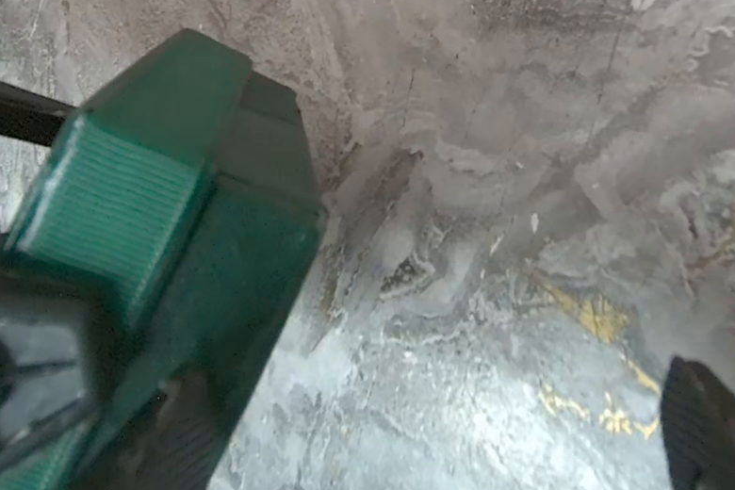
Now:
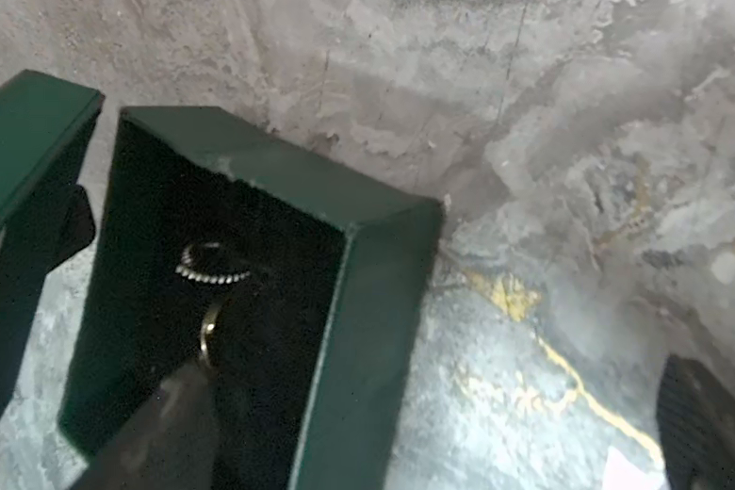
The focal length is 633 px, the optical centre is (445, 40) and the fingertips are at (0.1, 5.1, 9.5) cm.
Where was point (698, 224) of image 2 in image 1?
out of view
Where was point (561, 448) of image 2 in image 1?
[650, 471]
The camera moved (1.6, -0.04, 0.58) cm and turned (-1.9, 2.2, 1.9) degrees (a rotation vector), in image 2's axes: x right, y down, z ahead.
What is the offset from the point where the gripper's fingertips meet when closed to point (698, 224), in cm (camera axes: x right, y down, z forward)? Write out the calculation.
In image 1: out of view, so can't triangulate
Depth ≈ 11.8 cm
Right of the camera ≈ 4.7 cm
Down from the camera ≈ 3.2 cm
Offset = (right, down, depth) − fingertips = (4.7, 3.2, 11.8) − (0.1, 5.1, 9.5) = (4.6, -1.9, 2.3) cm
Would the fingertips close on that exact spot? no
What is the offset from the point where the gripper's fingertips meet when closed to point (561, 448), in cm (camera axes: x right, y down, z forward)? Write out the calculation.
In image 1: (650, 471)
Lens distortion: small
With the camera's turn undone = (650, 471) rotated by (1.9, -2.2, -1.9) degrees = (633, 430)
Parallax in x = 633 − 561 = 72 px
Pixels from centre = 633 − 445 = 188 px
Depth = (focal length × move right − pixels from centre × move ahead) / parallax = (633 × 1.6 − 188 × 0.58) / 72 = (1012.8 − 109.04) / 72 = 903.76 / 72 = 12.6 cm
Right of the camera ≈ 2.3 cm
Down from the camera ≈ 7.6 cm
Offset = (right, down, depth) − fingertips = (2.3, 7.6, 12.6) − (0.1, 5.1, 9.5) = (2.2, 2.5, 3.1) cm
Would the fingertips close on that exact spot? no
